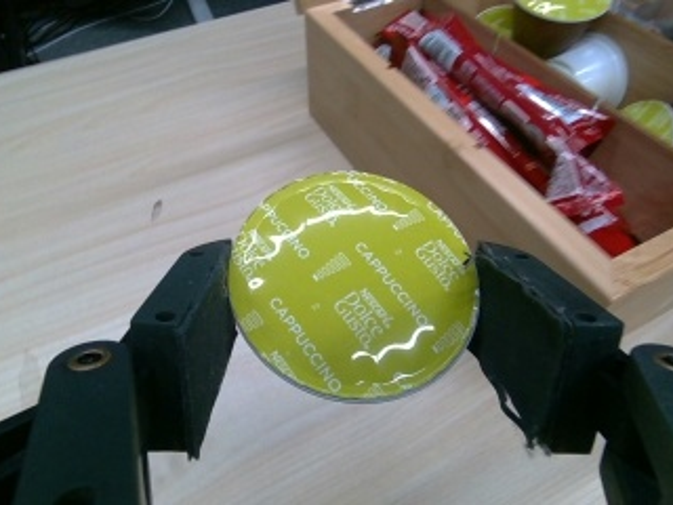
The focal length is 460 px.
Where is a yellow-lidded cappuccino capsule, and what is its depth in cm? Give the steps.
Position in the image: (354, 289)
Edge pixels: (230, 287), (476, 287)
Span in the image = 476 − 230 = 246 px
Physical span ≈ 4.8 cm
Distance = focal length × physical span / span in the image = 460 × 4.8 / 246 = 9.0 cm
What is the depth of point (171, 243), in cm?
26.5
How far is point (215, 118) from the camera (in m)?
0.333
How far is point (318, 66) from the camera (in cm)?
28.7
